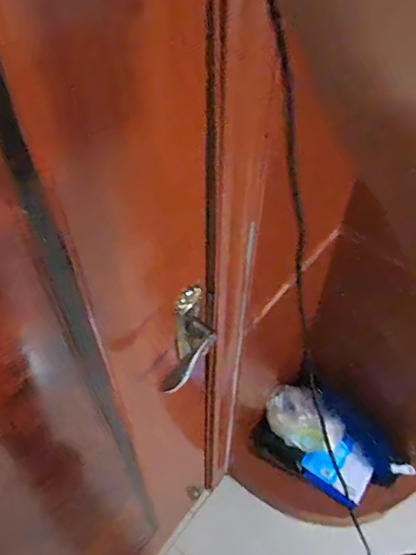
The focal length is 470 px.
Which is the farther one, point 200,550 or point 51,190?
point 200,550

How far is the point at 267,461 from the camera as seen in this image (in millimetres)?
1306

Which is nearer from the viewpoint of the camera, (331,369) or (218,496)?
(331,369)

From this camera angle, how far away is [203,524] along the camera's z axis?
132.6cm

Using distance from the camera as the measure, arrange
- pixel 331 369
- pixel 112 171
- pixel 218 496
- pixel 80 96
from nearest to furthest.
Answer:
1. pixel 80 96
2. pixel 112 171
3. pixel 331 369
4. pixel 218 496

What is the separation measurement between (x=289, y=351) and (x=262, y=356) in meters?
0.075

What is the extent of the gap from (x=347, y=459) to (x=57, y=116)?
110.4cm

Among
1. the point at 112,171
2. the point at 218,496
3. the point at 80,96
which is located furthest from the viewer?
the point at 218,496

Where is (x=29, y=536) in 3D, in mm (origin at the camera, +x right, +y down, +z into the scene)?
(-387, 562, 1075)

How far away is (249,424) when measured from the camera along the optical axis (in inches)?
51.38

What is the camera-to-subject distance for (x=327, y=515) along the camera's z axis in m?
1.260

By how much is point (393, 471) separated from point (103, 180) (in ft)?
3.393

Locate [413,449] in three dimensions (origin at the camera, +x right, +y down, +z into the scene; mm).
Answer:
(543, 453, 1251)

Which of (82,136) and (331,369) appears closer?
(82,136)

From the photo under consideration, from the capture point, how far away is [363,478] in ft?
4.175

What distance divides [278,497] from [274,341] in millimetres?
432

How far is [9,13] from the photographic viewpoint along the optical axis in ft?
2.084

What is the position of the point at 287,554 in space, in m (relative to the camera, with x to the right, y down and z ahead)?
(0.214, 0.739, 1.295)

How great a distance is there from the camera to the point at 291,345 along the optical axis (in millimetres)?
1240

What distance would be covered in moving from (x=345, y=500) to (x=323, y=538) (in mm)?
165

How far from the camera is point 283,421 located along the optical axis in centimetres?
127.8

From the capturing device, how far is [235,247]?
0.602 m

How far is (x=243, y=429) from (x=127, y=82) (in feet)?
3.132
